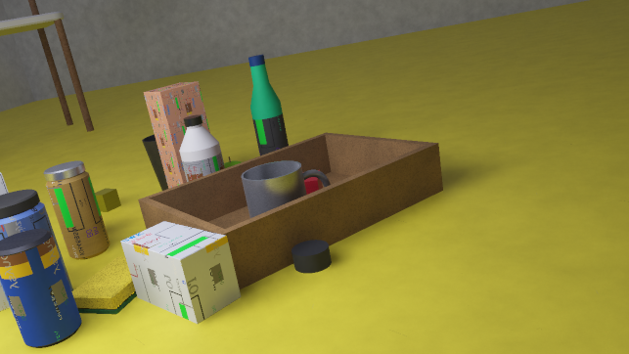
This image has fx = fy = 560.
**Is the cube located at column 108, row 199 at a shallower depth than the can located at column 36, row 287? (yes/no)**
No

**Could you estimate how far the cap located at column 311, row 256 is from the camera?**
66.4 centimetres

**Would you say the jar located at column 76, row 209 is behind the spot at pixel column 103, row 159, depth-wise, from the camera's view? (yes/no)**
No

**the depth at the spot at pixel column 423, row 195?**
84.2 centimetres

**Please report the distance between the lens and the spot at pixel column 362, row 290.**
61.1 centimetres

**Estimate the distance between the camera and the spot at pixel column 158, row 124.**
99.4 centimetres

